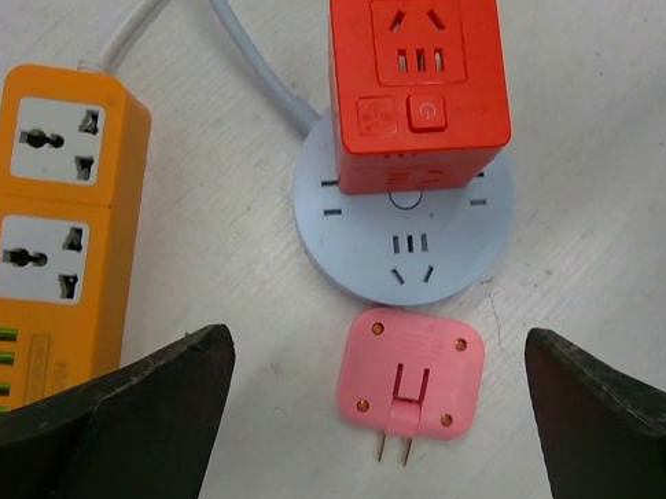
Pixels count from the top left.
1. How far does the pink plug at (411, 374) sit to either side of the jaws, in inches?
Right: 0.5 in.
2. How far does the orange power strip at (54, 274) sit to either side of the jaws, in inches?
Left: 5.3 in.
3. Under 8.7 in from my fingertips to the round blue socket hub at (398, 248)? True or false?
True.
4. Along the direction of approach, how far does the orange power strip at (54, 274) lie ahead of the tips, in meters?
0.058 m.
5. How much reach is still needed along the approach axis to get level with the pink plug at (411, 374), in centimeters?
4.3 cm.
